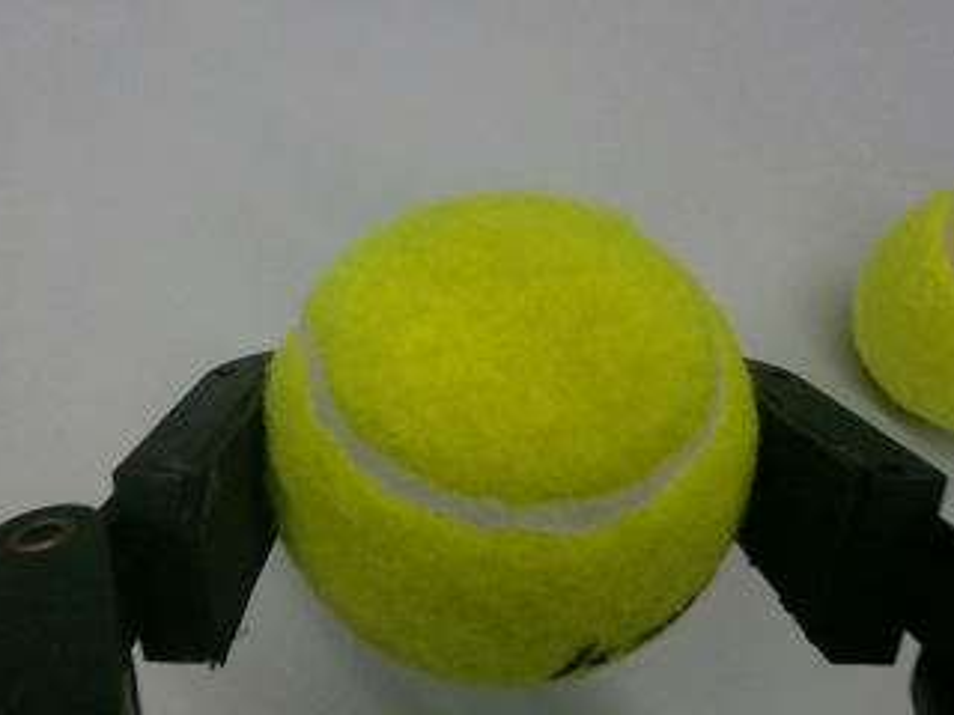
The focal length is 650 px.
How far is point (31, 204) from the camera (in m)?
0.192
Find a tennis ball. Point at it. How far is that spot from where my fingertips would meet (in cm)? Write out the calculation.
Where the fingertips would meet: at (491, 394), depth ≈ 11.2 cm
Tennis ball: at (514, 424), depth ≈ 6.8 cm
Ahead = object depth - fingertip depth = 6.8 - 11.2 = -4.4 cm
Right of the fingertips ≈ -0.1 cm
Down from the fingertips ≈ 0.1 cm
Straight-line distance = √(ahead² + right² + down²) = √((-4.4)² + (-0.1)² + 0.1²) = 4.4 cm
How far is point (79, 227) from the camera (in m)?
0.190
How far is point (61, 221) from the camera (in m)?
0.190
